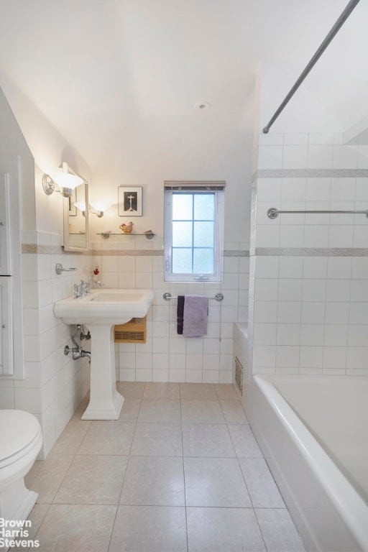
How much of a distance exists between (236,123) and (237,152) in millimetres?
225

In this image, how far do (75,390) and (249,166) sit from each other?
2485 mm

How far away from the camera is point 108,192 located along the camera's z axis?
2.37 metres

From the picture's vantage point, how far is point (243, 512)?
3.91 feet

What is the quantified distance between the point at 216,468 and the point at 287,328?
98cm

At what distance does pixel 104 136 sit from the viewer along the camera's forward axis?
2.09 m

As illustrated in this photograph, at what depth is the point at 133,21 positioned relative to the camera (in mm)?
1300

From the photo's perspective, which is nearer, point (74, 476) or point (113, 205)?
point (74, 476)

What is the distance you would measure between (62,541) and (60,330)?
109 cm

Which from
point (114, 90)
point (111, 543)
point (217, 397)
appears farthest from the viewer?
point (217, 397)

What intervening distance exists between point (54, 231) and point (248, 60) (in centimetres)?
168

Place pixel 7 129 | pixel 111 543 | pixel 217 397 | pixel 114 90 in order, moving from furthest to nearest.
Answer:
pixel 217 397
pixel 114 90
pixel 7 129
pixel 111 543

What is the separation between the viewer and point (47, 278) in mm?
1567

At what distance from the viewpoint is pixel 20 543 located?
3.48 feet

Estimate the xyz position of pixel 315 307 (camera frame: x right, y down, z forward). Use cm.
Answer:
(93, 22, 173)

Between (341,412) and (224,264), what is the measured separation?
1429 mm

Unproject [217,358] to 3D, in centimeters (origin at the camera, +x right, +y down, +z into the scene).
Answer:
(34, 83, 247)

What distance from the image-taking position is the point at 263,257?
1.70m

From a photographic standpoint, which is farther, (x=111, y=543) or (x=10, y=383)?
(x=10, y=383)

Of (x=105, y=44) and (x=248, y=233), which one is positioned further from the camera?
(x=248, y=233)

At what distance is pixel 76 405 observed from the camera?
79.7 inches

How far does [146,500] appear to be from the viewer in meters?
1.25

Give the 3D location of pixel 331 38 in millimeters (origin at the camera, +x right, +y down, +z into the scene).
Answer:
(590, -949, 979)
